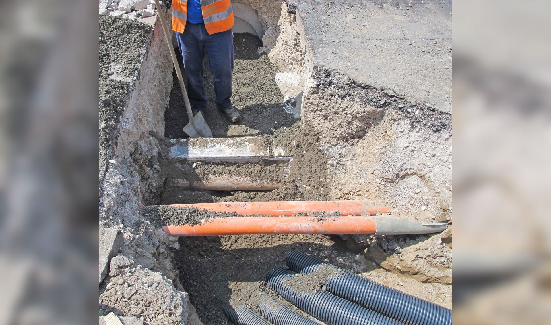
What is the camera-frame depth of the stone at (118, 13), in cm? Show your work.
Opposite edges: (109, 12), (125, 13)
Real span across the line of sight ≈ 18.1 cm
Apparent span = √((125 - 109)² + (13 - 12)²) = 16 px
Focal length ≈ 340 px
Distance = focal length × real span / apparent span = 340 × 18.1 / 16 = 384.6 cm
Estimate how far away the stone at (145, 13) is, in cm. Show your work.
Opposite edges: (138, 14), (154, 11)
Real span across the line of sight ≈ 18.7 cm
Apparent span = √((154 - 138)² + (14 - 11)²) = 16 px
Distance = focal length × real span / apparent span = 340 × 18.7 / 16 = 397.4 cm
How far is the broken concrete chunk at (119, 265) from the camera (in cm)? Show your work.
Opposite edges: (110, 275), (131, 259)
Real span across the line of sight ≈ 15.1 cm
Apparent span = √((131 - 110)² + (275 - 259)²) = 26 px
Distance = focal length × real span / apparent span = 340 × 15.1 / 26 = 197.5 cm
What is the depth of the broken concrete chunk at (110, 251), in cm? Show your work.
Opposite edges: (100, 227), (100, 283)
Real span across the line of sight ≈ 32.6 cm
Apparent span = 283 - 227 = 56 px
Distance = focal length × real span / apparent span = 340 × 32.6 / 56 = 197.9 cm
